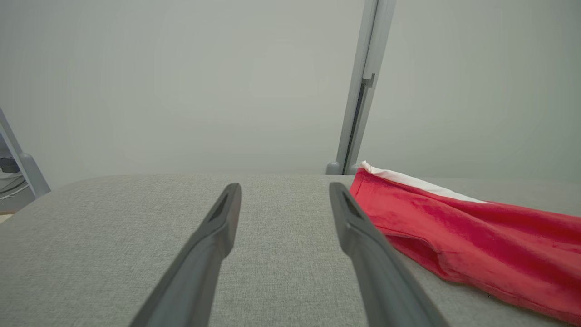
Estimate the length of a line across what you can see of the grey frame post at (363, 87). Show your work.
Physical span ~ 6.5 cm
Edge pixels: (350, 84), (374, 90)
Span in the image = sqrt((374 - 350)**2 + (90 - 84)**2) = 25 px
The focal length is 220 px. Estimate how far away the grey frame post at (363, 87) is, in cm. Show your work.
Distance from the camera = focal length * physical span / span in the image = 220 * 6.5 / 25 = 57.2 cm
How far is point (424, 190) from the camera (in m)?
0.294
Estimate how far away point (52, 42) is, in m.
0.507
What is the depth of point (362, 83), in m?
0.603
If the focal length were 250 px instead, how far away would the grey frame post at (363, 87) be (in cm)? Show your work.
Distance from the camera = focal length * physical span / span in the image = 250 * 6.5 / 25 = 65.0 cm
